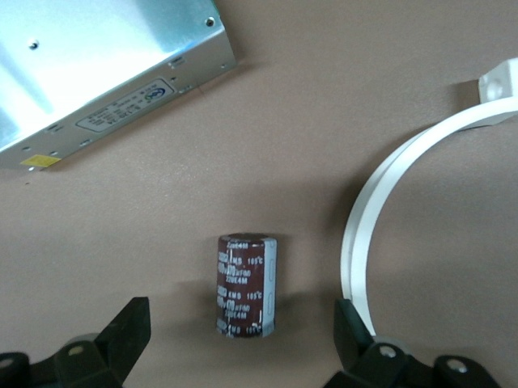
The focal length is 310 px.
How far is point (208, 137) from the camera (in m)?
0.173
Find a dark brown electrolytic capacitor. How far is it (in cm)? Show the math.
Pixel: (245, 285)
Edges: (217, 285), (275, 286)
Span in the image = √((275 − 217)² + (286 − 285)²) = 58 px
Physical span ≈ 2.8 cm
Distance = focal length × physical span / span in the image = 310 × 2.8 / 58 = 15.0 cm
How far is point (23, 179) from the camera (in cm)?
17.9
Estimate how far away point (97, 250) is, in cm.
17.8
